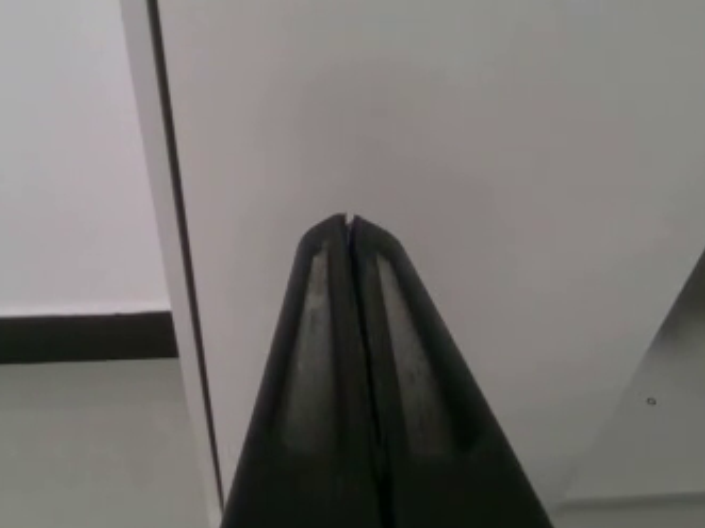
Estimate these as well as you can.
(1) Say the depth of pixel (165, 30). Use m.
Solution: Relative to the camera, pixel (165, 30) sits at a depth of 0.209 m.
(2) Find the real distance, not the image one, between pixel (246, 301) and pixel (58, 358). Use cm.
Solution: The distance of pixel (246, 301) from pixel (58, 358) is about 47.4 cm.
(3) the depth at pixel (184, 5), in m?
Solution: Pixel (184, 5) appears at a camera distance of 0.204 m.
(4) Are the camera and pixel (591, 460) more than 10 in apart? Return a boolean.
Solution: True
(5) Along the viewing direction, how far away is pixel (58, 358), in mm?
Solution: Along the camera's viewing axis, pixel (58, 358) is 686 mm out.
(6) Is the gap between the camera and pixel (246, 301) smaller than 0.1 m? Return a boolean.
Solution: False
